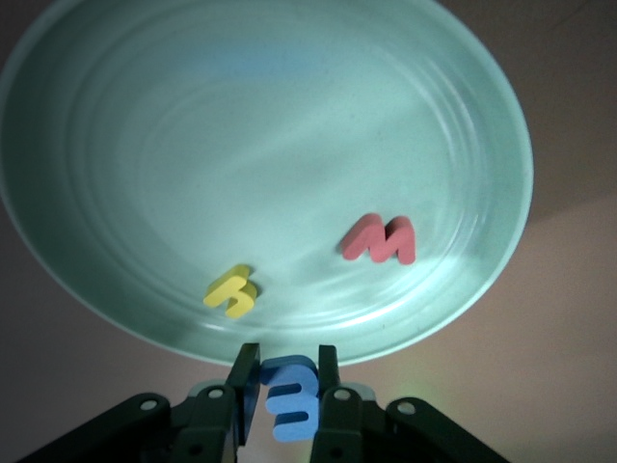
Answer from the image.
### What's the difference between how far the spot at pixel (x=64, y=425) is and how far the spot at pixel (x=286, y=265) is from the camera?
Roughly 0.165 meters.

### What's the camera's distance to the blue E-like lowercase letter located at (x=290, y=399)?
It's roughly 0.150 meters from the lens.

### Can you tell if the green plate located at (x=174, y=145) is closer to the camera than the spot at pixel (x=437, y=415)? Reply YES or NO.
NO.

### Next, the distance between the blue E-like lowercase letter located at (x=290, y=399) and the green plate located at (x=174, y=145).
Best guess: 0.112 meters.

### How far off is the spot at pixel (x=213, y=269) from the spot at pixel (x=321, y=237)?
Straight line: 0.061 meters.

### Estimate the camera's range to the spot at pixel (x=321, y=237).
Roughly 0.178 meters.

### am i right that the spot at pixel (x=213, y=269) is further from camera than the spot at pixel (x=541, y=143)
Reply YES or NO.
YES.

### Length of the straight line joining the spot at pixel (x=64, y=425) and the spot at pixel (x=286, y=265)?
They're about 0.325 meters apart.

